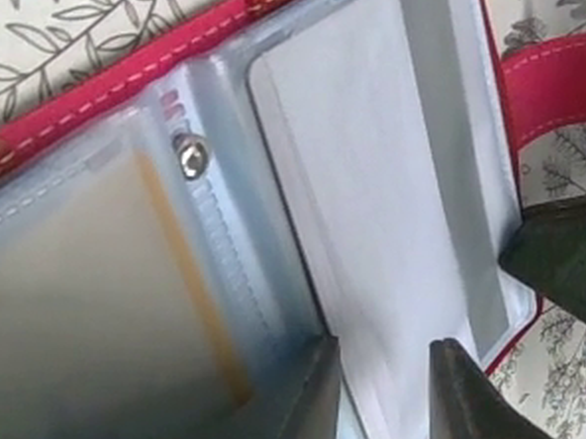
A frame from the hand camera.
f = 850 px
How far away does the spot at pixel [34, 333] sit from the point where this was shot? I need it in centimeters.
11.3
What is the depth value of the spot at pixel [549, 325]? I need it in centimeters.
22.1
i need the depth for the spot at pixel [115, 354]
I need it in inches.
4.8
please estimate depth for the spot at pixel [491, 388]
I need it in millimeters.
113
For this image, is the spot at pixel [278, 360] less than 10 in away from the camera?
Yes.
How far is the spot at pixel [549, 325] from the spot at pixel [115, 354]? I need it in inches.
5.4
